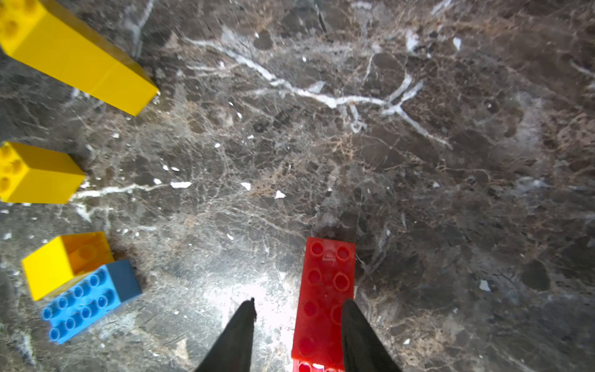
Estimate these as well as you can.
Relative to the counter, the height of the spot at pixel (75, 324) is 2.3 centimeters.
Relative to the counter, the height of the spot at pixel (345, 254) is 3.1 centimeters.
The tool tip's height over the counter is 6.2 centimeters.
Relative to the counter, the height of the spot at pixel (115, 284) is 1.8 centimeters.
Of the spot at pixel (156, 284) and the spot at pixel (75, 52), the spot at pixel (75, 52) is higher.
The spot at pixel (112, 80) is 3.3 centimeters above the counter.
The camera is 15.9 centimeters above the counter.
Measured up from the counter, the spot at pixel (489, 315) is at 0.0 centimeters.
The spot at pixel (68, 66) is 5.7 centimeters above the counter.
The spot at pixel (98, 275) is 2.3 centimeters above the counter.
